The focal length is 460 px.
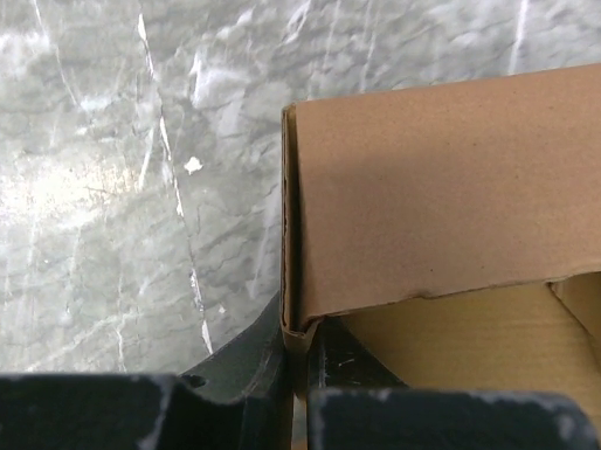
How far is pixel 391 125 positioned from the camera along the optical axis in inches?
4.36

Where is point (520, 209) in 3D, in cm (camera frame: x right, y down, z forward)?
(4.6, -0.3, 9.4)

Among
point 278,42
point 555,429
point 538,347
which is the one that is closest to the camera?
point 555,429

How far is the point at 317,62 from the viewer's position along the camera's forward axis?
0.202 m

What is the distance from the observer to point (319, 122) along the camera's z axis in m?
0.114

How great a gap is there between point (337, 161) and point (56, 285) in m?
0.131

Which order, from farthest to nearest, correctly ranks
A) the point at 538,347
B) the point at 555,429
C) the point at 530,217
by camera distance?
the point at 538,347, the point at 530,217, the point at 555,429

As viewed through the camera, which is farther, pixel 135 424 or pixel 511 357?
pixel 511 357

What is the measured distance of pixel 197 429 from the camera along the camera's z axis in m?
0.042

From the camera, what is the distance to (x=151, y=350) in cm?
18.7

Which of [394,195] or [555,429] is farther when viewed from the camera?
[394,195]

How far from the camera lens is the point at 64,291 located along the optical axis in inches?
7.06

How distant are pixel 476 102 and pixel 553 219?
37 millimetres

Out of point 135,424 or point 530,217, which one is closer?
point 135,424

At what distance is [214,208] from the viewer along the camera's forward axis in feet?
0.631

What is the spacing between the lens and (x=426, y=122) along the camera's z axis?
4.33 inches

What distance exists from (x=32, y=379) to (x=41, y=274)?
0.163m

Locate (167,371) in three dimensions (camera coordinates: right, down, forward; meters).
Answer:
(-0.054, 0.060, 0.188)

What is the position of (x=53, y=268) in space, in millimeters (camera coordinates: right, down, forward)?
(-94, 17, 178)

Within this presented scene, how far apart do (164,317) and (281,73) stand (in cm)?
11.3

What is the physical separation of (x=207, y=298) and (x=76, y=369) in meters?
0.057

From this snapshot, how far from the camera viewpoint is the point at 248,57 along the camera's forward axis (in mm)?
195

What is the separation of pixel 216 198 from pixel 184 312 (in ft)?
0.161
